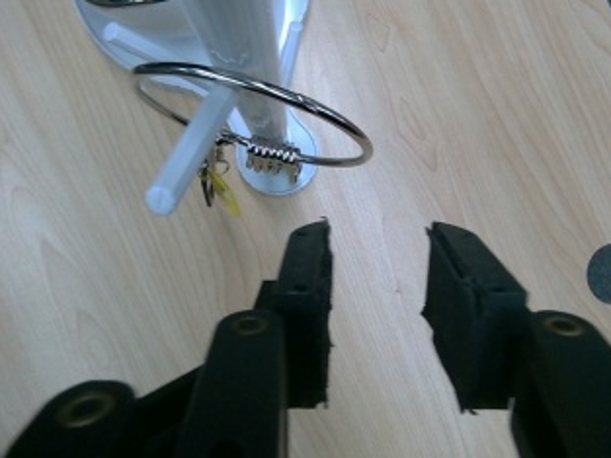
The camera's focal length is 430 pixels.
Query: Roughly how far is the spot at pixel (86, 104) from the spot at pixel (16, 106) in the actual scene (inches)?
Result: ~1.8 in
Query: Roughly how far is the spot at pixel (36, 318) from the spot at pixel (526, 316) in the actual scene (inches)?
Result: ~13.1 in
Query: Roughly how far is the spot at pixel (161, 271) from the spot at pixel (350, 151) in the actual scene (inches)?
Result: ~6.4 in
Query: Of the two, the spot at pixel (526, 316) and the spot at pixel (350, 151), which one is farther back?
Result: the spot at pixel (350, 151)
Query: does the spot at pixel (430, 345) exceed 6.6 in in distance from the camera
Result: yes
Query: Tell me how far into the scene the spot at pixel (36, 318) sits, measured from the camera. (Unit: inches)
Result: Somewhere near 12.3 in.
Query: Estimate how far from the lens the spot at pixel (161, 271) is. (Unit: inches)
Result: Somewhere near 12.3 in.
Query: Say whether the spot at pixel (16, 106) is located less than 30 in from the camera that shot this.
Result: yes
